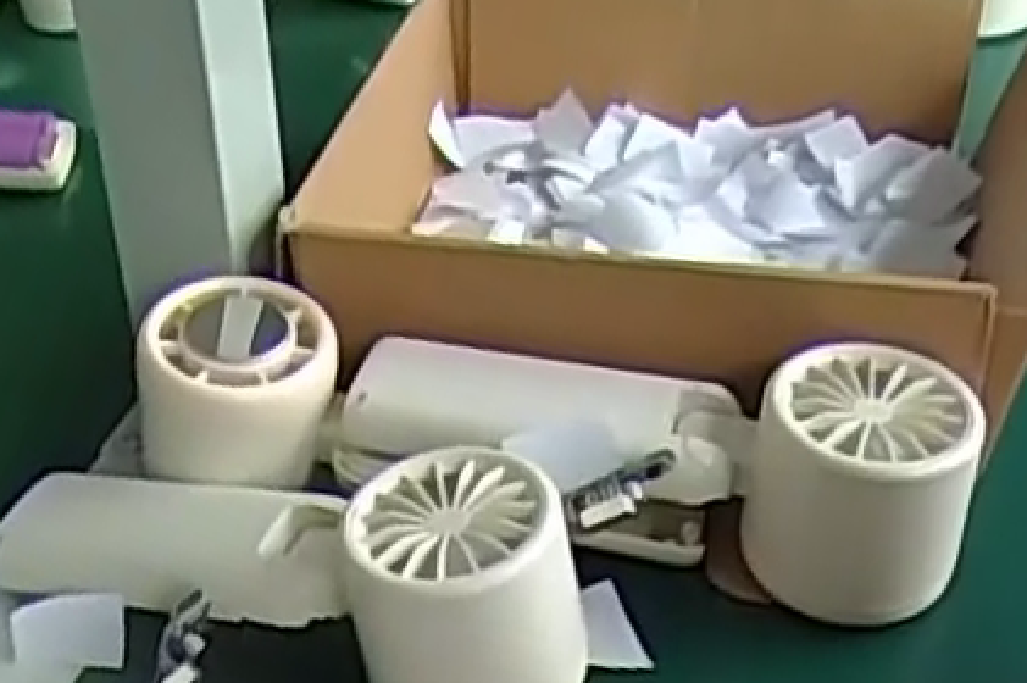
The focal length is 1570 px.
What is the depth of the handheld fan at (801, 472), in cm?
42.5
